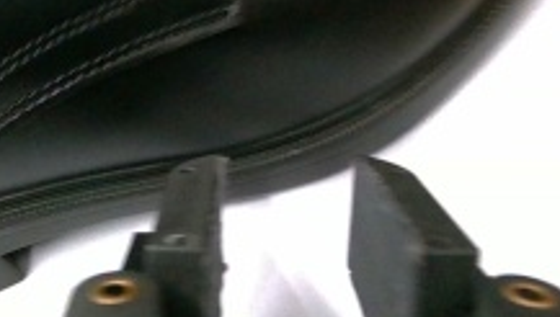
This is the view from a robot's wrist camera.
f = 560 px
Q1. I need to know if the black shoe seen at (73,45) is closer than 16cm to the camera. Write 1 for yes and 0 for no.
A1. 1

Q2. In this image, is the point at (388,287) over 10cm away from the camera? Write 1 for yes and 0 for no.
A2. 0

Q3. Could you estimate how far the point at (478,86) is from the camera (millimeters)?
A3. about 167mm

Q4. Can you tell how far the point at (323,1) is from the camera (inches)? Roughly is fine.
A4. about 5in

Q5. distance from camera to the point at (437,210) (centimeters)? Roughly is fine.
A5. about 8cm

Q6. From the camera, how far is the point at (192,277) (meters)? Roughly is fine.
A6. about 0.07m

